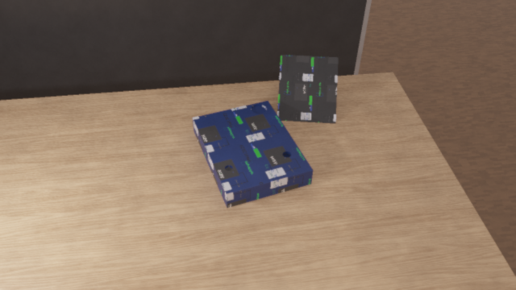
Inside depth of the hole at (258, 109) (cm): 0.4
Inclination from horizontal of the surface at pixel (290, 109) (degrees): 37
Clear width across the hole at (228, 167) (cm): 1.4
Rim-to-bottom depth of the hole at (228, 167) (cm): 0.5
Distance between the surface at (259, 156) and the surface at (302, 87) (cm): 22.3
